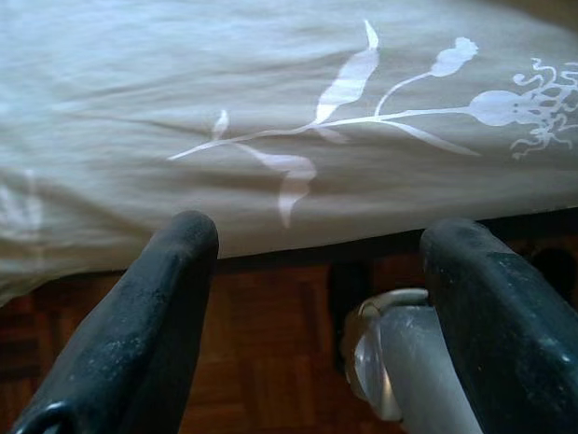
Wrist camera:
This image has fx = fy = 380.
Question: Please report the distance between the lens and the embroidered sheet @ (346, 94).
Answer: 22.9 centimetres

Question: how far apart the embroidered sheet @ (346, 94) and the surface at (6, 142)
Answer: 23.0 centimetres

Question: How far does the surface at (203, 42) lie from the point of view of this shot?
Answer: 23.7 centimetres

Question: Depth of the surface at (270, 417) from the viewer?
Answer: 70.1 centimetres

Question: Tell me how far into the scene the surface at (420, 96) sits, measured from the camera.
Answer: 22.5 centimetres

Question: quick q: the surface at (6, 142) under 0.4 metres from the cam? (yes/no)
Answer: Yes

